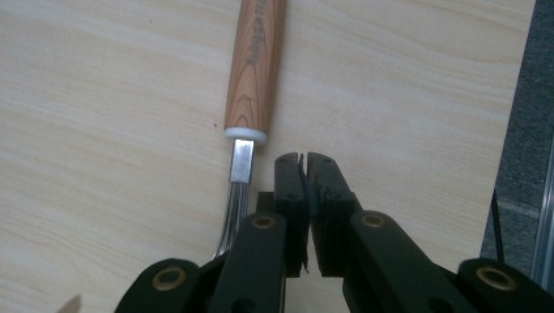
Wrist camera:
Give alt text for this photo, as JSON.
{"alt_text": "A black robot gripper above a pale wood-grain tabletop, beside a metal utensil with a wood-look handle"}
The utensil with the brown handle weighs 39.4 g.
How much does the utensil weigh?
The utensil weighs 39.4 g.
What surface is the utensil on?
It is on a pale tabletop with a wood grain.
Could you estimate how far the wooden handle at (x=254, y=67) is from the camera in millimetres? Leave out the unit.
145
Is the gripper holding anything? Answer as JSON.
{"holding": null}
